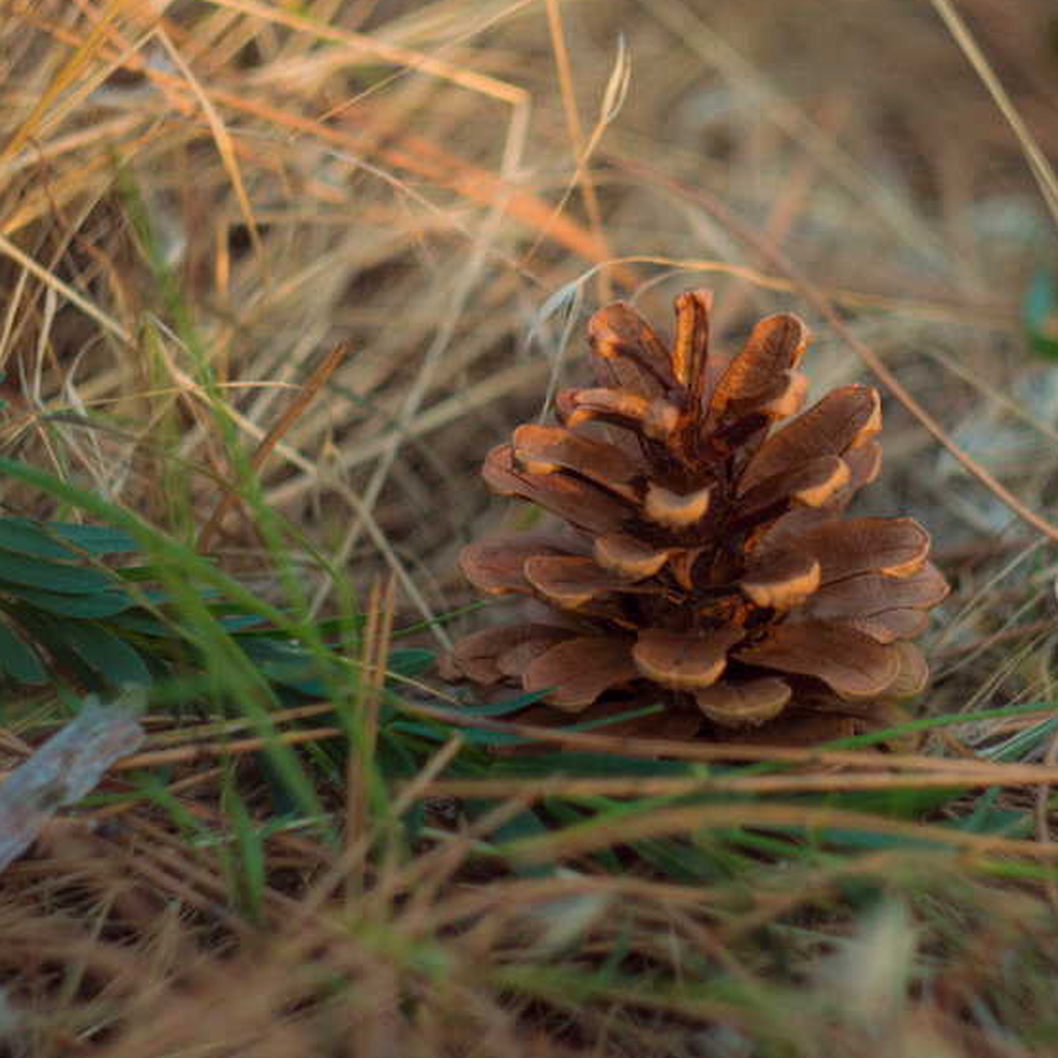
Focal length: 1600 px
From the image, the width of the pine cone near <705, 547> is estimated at 66 millimeters.
